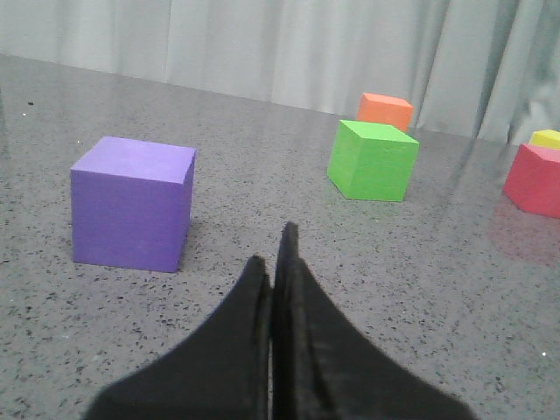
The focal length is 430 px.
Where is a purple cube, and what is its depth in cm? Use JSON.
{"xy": [131, 184], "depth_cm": 23.4}
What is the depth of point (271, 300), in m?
0.119
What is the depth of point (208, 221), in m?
0.324
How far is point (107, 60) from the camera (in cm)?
73.5
